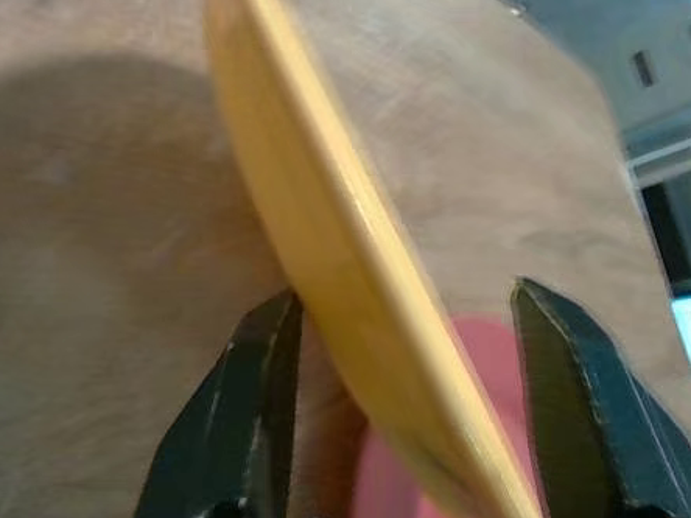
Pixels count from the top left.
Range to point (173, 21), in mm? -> Roughly 226 mm.
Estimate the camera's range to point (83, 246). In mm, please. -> That's 174 mm.
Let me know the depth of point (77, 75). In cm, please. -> 19 cm or so.
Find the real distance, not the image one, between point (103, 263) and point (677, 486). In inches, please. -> Estimated: 6 in.
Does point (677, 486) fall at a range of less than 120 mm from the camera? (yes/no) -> yes
